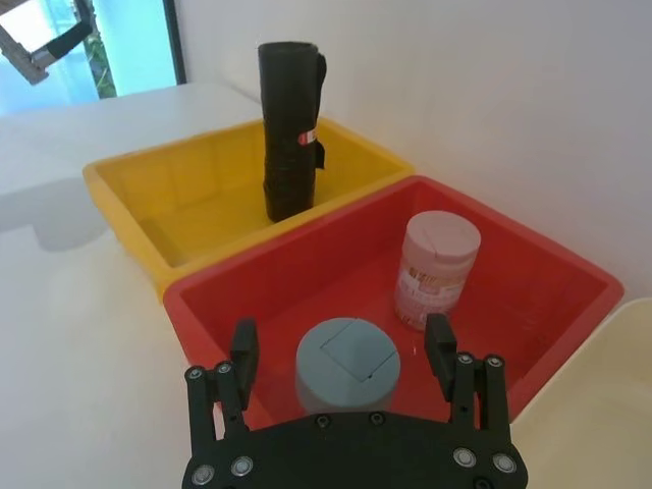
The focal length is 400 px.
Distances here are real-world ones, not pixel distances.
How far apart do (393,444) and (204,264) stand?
173 mm

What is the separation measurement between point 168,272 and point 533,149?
0.951 ft

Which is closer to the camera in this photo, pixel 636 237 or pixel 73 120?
pixel 636 237

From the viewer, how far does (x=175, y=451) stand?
23.2 cm

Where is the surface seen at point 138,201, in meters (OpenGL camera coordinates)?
(-0.173, 0.041, -0.377)

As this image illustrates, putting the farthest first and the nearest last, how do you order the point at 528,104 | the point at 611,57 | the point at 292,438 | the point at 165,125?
the point at 165,125
the point at 528,104
the point at 611,57
the point at 292,438

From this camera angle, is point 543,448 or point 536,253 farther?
point 536,253

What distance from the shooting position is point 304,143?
1.088 ft

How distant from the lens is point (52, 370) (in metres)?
0.273

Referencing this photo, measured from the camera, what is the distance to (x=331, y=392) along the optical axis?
0.162m

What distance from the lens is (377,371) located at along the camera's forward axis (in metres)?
0.169

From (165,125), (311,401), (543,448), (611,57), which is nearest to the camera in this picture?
(311,401)

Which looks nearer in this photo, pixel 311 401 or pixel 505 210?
pixel 311 401

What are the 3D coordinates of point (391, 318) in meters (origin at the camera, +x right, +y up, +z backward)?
(0.052, -0.054, -0.297)

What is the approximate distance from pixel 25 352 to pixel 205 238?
0.525 feet

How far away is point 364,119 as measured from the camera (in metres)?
0.459

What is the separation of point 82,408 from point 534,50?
0.396 m

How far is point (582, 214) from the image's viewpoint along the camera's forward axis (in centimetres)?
31.0

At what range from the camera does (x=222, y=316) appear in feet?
0.853

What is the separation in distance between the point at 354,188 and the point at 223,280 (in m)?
0.197

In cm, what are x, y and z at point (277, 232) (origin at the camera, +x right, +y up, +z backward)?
(-3.0, 0.8, -27.1)

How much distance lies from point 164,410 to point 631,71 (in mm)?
363

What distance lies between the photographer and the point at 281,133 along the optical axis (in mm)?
327
